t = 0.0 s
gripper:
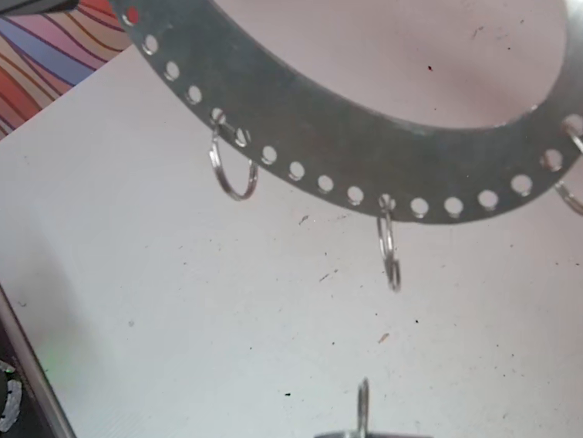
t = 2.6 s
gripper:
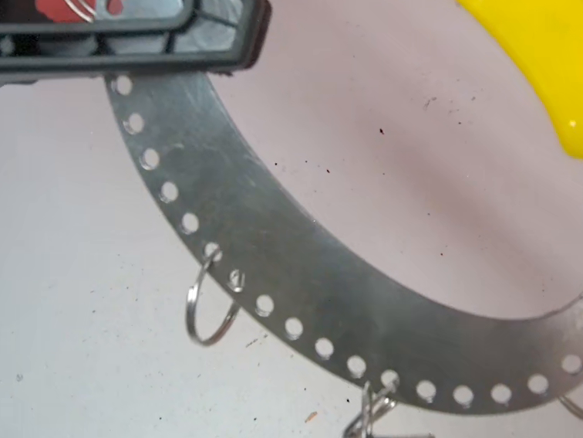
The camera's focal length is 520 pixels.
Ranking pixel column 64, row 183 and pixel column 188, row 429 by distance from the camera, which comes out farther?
pixel column 64, row 183
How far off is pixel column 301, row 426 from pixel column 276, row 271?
29cm
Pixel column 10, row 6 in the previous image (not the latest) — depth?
14cm
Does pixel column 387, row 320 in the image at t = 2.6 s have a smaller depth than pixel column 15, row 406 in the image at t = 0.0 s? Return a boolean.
true
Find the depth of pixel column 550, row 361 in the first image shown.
37cm
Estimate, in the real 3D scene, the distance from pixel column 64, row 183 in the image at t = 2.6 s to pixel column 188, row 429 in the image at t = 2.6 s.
25cm
